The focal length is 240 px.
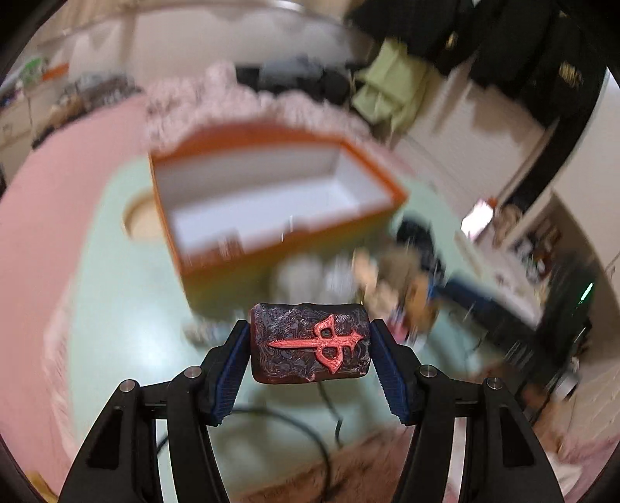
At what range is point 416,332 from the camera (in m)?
0.207

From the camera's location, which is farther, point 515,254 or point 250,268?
point 515,254

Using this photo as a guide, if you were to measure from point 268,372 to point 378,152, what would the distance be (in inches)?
42.66

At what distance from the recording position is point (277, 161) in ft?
0.845

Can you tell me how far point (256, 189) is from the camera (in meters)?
0.262

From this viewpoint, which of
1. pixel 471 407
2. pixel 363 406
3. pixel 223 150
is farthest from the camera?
pixel 223 150

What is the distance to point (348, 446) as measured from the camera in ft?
0.466

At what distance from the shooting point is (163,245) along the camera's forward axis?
188 millimetres

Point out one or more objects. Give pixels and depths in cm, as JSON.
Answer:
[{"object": "orange box", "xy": [232, 279], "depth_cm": 16.2}, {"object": "dark marbled block", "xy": [294, 360], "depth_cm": 9.9}]

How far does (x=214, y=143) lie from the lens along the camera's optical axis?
0.195 metres

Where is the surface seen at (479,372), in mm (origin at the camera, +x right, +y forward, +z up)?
(206, 215, -132)

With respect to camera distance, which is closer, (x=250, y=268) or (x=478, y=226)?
(x=250, y=268)

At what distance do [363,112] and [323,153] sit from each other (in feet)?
3.188

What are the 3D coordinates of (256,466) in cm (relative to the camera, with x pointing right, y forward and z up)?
(-3.7, 11.7, -13.9)

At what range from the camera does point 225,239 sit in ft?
0.688

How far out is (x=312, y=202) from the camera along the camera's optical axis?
0.280 meters

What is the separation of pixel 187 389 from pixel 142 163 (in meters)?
0.301

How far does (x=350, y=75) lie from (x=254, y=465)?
1.420 m
